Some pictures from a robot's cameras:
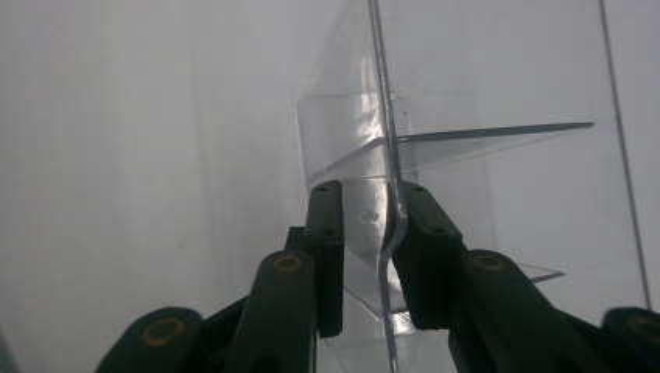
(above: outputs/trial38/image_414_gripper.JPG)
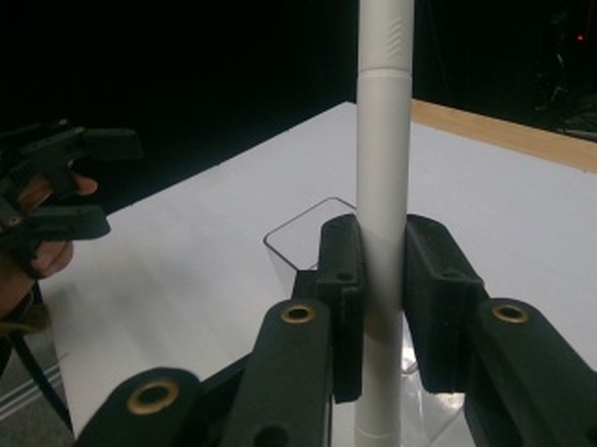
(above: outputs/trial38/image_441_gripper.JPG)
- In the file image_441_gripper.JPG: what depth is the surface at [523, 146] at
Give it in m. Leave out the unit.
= 0.503
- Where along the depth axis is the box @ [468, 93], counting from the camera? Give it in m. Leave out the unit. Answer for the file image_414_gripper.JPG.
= 0.196
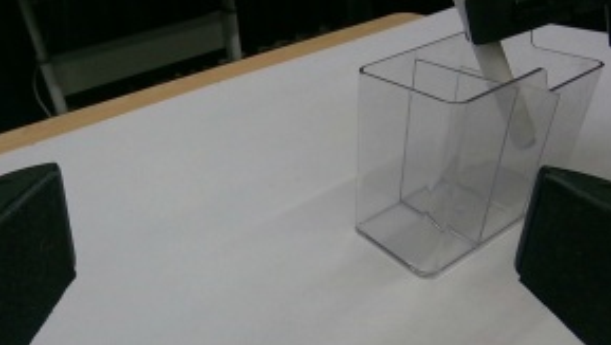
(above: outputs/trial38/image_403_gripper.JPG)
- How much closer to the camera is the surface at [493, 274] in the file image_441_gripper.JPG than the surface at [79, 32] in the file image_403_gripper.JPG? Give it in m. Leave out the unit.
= 1.628
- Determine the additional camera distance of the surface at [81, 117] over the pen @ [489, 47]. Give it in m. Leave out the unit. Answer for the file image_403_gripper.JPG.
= 0.267
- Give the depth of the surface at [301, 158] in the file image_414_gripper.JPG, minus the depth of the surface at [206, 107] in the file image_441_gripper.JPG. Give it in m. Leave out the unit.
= -0.601
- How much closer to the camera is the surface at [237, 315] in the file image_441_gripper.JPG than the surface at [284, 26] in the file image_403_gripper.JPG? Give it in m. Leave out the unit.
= 2.112
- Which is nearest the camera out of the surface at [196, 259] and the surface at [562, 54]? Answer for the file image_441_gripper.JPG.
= surface at [196, 259]
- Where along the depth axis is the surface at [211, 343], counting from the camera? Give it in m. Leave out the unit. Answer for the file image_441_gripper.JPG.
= 0.342
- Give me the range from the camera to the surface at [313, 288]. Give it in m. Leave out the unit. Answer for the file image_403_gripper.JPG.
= 0.254
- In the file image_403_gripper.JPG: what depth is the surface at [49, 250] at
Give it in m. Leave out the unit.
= 0.071
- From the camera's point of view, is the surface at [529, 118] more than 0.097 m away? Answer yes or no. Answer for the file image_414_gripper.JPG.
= Yes
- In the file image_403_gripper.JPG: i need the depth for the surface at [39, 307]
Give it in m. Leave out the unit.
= 0.069
